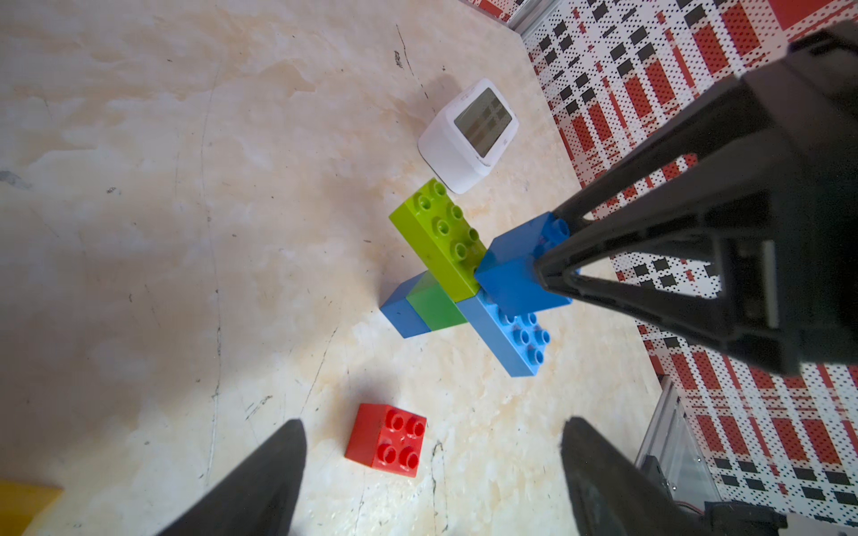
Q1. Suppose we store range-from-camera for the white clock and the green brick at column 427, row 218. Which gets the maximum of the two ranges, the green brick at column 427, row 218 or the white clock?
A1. the white clock

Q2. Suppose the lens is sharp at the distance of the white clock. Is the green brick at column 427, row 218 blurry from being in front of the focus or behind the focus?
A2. in front of the focus

